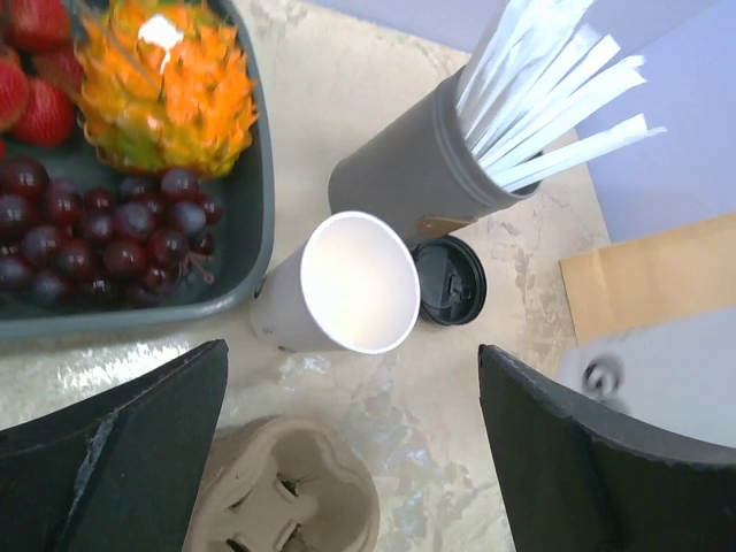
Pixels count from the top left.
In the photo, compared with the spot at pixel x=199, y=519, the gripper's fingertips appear higher.
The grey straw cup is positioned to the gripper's right.
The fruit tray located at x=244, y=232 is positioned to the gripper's left.
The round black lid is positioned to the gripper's right.
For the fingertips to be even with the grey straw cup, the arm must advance 19.7 cm.
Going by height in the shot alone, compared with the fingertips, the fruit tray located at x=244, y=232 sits higher.
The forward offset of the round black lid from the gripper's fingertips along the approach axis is 22.1 cm.
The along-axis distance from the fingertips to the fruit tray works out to 15.1 cm.
